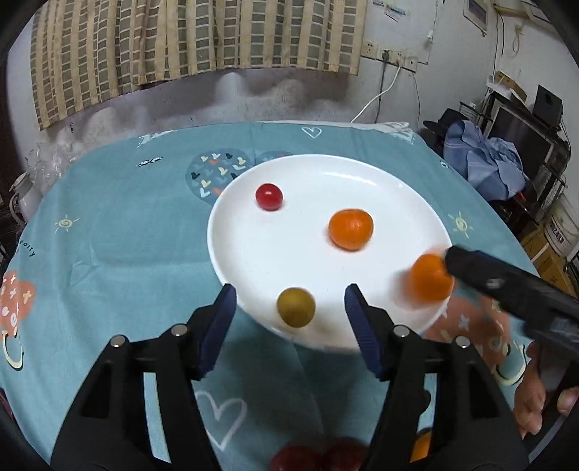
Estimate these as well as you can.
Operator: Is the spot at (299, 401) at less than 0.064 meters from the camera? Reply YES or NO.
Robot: NO
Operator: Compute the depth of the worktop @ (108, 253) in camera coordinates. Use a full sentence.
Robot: The camera is separated from the worktop @ (108, 253) by 0.19 meters.
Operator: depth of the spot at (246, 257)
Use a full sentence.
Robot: From where the picture was taken, the spot at (246, 257) is about 0.20 meters away.
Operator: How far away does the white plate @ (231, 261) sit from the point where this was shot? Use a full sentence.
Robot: The estimated depth of the white plate @ (231, 261) from the camera is 0.18 meters.
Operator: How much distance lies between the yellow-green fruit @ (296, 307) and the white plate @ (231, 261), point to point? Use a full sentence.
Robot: The segment joining the yellow-green fruit @ (296, 307) and the white plate @ (231, 261) has a length of 0.07 meters.
